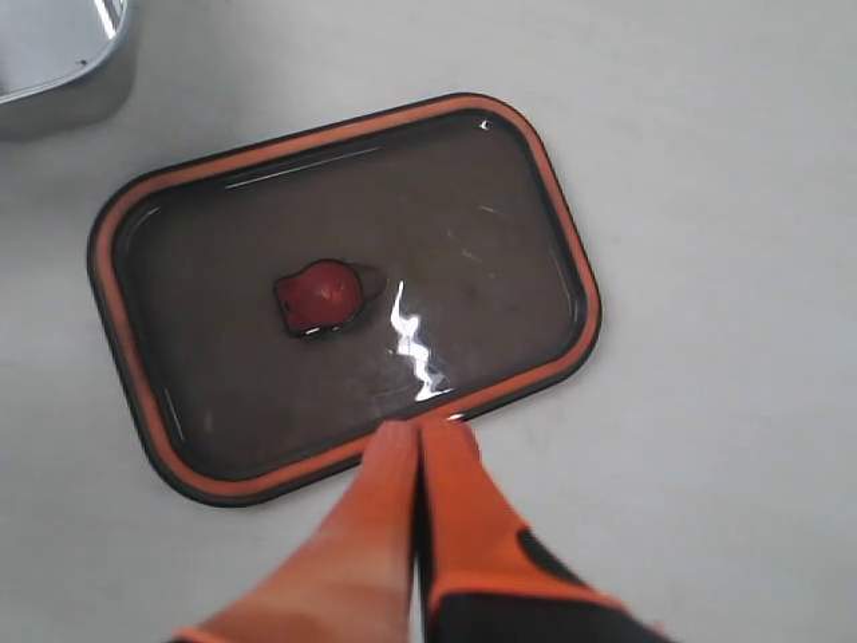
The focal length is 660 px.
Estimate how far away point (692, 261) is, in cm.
35.7
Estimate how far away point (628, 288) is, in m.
0.347
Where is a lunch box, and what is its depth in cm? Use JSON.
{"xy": [60, 60], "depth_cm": 30.4}
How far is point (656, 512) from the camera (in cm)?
33.1
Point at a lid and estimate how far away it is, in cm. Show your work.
Location: (240, 295)
Opposite edges: (117, 367), (571, 215)
Size in the image = sqrt((571 - 117)^2 + (367 - 215)^2) = 479 px
Real size ≈ 22.4 cm
Depth = focal length * real size / size in the image = 660 * 22.4 / 479 = 30.9 cm
